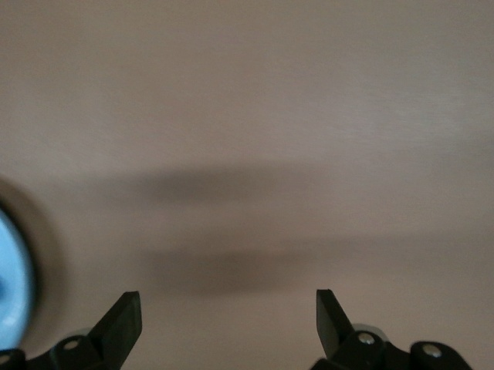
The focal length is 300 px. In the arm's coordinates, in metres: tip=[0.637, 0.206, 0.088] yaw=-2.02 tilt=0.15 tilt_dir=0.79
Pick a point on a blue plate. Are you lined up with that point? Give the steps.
Blue plate: at (18, 287)
Spot straight below the gripper: (250, 249)
Offset right in the picture ≈ -0.217 m
Offset up in the picture ≈ -0.039 m
Picture right, in the arm's axes = (cos(yaw), sin(yaw)) = (cos(-2.02), sin(-2.02)) = (-0.434, -0.901)
Picture up, in the arm's axes = (-sin(yaw), cos(yaw)) = (0.901, -0.434)
Move = offset right × picture right + offset up × picture up = -0.217 × (-0.434, -0.901) + (-0.039) × (0.901, -0.434) = (0.059, 0.212) m
New position = tip + move = (0.637, 0.206) + (0.059, 0.212) = (0.696, 0.418) m
Length of the move = √(0.059² + 0.212²) = 0.220 m
Lined up (within 0.02 m)? 0.220 ≥ 0.02, so no
